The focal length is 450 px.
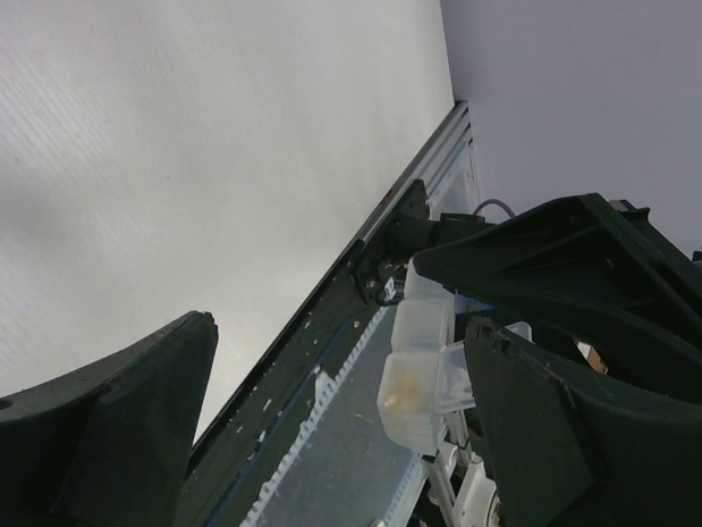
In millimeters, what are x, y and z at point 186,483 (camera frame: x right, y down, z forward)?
(-142, 190, 380)

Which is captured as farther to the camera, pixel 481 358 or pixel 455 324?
pixel 455 324

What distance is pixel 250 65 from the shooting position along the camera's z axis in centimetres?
36.6

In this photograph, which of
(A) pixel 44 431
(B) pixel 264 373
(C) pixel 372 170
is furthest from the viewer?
(C) pixel 372 170

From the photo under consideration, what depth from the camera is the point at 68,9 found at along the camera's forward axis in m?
0.252

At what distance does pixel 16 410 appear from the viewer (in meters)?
0.064

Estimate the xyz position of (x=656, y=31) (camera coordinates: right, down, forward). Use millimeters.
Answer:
(389, -296, 565)

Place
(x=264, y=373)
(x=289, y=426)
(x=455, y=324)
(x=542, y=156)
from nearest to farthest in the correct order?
(x=455, y=324), (x=264, y=373), (x=289, y=426), (x=542, y=156)

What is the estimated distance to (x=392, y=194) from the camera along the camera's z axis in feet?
1.976

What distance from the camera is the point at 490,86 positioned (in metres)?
0.722

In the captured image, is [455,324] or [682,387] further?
[455,324]

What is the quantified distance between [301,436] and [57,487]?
472 millimetres

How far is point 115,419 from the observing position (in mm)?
82

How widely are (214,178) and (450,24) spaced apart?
515 mm

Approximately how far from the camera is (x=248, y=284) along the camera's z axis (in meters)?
0.407

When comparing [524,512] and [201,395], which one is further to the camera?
[201,395]

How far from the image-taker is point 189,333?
122 millimetres

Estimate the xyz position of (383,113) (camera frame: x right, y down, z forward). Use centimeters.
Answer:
(4.1, -18.6, 55.2)

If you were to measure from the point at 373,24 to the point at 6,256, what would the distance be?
0.430 m

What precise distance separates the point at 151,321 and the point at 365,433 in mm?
409

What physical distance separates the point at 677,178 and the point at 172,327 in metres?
0.794

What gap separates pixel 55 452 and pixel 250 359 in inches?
14.49

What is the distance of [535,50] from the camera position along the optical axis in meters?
0.651
